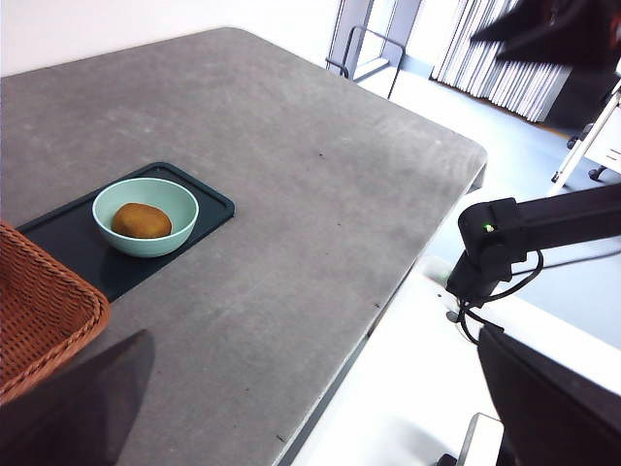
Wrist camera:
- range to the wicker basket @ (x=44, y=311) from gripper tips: 43.6 centimetres
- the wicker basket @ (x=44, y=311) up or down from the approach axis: down
